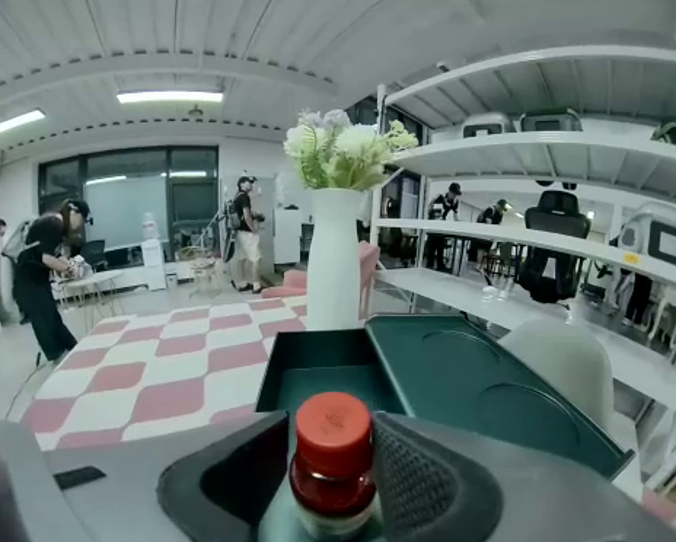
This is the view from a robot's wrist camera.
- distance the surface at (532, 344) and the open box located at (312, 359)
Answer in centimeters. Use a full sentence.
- The estimated distance from the open box located at (312, 359) to the surface at (532, 344) is 59.1 centimeters.
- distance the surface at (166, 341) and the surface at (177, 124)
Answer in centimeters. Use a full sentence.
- The estimated distance from the surface at (177, 124) to the surface at (166, 341) is 478.1 centimeters.
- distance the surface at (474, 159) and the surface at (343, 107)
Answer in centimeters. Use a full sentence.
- The estimated distance from the surface at (343, 107) to the surface at (474, 159) is 249.6 centimeters.
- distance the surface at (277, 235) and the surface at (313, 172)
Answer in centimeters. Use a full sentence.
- The estimated distance from the surface at (313, 172) to the surface at (277, 235) is 405.0 centimeters.
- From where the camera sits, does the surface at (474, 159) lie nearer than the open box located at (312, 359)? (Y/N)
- N
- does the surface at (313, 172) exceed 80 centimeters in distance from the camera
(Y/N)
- N
